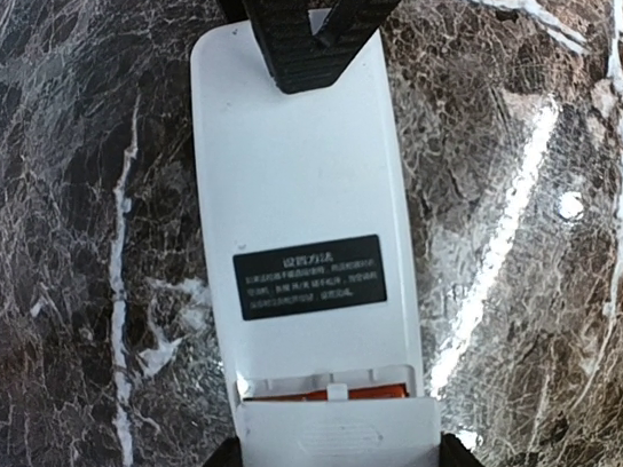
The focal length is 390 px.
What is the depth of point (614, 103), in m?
0.11
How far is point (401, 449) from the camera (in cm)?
8.4
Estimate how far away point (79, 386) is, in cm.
12.1
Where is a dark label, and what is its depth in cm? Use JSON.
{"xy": [338, 274], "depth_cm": 9.6}
